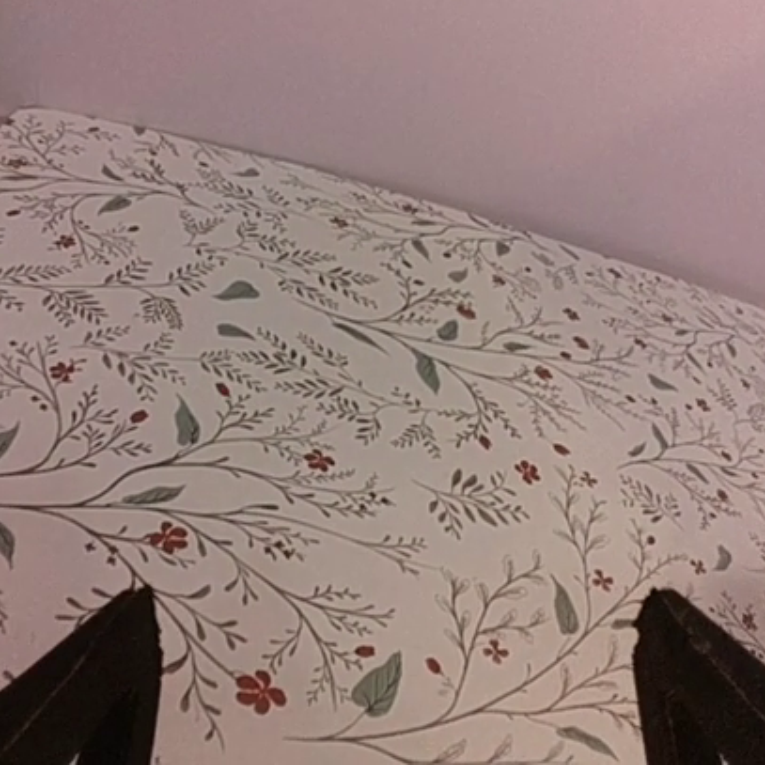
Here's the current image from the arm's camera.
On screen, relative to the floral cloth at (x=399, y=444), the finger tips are lower.
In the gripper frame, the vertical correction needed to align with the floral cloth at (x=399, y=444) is 5.1in down.
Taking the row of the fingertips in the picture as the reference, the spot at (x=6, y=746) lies below it.
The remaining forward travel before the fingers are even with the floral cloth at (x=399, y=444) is 8.6in.
